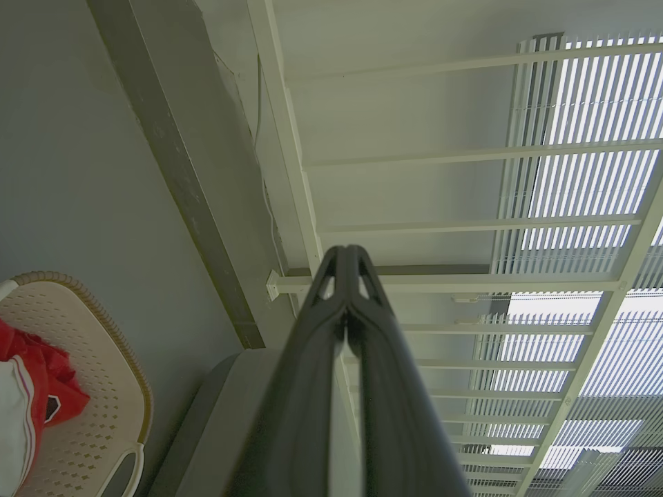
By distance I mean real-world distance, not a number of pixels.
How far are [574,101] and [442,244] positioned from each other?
20.67 inches

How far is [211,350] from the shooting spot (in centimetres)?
84.6

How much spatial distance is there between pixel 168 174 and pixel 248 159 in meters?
0.286

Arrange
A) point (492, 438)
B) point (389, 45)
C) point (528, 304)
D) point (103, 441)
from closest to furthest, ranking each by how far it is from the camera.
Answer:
point (103, 441) → point (389, 45) → point (528, 304) → point (492, 438)

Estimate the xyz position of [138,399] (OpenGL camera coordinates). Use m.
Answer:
(-0.263, -0.206, -0.456)

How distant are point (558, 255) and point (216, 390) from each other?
99.4 centimetres

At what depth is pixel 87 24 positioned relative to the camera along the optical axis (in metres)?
0.507

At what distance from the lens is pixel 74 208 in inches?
19.42

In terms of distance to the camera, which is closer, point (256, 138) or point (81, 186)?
point (81, 186)

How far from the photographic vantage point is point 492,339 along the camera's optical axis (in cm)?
112.9

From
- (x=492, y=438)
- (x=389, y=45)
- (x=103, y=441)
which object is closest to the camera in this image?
(x=103, y=441)

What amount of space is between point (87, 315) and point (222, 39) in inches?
27.26

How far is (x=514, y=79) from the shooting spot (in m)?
0.766

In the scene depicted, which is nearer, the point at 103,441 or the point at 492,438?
the point at 103,441

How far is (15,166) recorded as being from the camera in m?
0.410

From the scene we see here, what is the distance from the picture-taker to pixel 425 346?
3.975ft

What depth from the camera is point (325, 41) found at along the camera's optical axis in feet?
2.707

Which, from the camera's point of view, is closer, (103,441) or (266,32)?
(103,441)

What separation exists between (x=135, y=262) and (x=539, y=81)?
95.3 centimetres

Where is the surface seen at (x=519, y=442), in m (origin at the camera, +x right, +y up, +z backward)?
(0.770, -0.801, -1.371)

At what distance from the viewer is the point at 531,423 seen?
129.6 centimetres

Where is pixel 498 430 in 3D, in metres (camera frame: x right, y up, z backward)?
(0.697, -0.762, -1.401)

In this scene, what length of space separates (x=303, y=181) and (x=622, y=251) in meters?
0.856
